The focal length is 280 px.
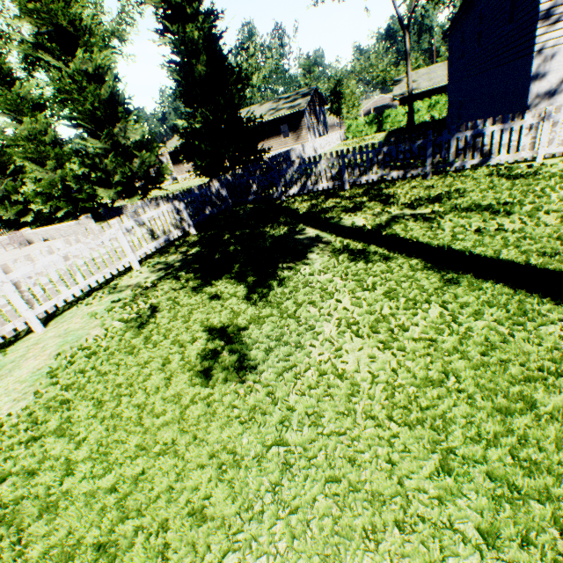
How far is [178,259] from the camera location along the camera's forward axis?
25.8 feet

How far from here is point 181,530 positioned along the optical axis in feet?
6.42

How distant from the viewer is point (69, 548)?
2.03 m

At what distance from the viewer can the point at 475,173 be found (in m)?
7.96

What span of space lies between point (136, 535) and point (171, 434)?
737 millimetres

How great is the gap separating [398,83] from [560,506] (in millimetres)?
43893

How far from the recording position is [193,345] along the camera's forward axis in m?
3.90

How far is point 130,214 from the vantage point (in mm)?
7754

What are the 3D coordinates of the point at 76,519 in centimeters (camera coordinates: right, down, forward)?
(-161, 186, 221)

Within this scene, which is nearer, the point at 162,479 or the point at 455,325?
the point at 162,479

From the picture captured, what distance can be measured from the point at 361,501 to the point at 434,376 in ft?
4.08

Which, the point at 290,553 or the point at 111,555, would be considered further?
the point at 111,555

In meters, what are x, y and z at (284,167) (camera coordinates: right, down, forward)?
(0.12, -4.39, 10.84)

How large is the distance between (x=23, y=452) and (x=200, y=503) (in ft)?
7.51

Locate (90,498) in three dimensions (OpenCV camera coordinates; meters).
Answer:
(-1.58, 1.79, 2.32)

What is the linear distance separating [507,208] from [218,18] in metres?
15.6

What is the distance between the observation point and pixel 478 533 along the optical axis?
162cm

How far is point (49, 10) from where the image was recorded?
1366 centimetres

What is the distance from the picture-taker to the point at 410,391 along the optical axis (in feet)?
8.28

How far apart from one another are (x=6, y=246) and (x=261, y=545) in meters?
27.5

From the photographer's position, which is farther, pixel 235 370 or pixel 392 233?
pixel 392 233

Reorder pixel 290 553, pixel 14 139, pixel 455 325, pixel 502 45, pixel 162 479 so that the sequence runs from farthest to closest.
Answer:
pixel 14 139
pixel 502 45
pixel 455 325
pixel 162 479
pixel 290 553

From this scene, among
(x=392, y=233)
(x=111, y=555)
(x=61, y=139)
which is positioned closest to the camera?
(x=111, y=555)
